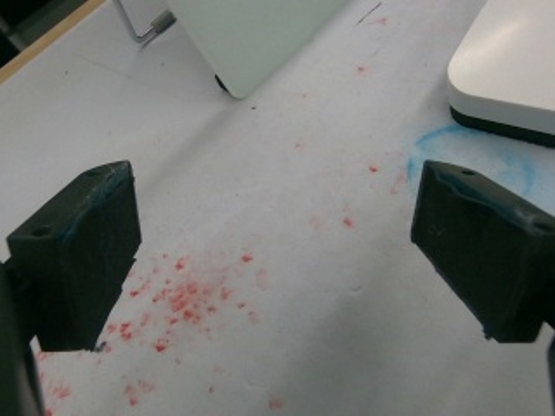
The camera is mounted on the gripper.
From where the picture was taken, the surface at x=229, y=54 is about 8 inches away.
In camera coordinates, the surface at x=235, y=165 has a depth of 8 inches.
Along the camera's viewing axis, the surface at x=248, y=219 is 7 inches out.
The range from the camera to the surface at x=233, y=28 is 8 inches.
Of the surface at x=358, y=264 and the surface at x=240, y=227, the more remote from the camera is the surface at x=240, y=227.
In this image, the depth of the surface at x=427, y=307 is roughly 5 inches.
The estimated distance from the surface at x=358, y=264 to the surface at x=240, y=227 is 2 inches.
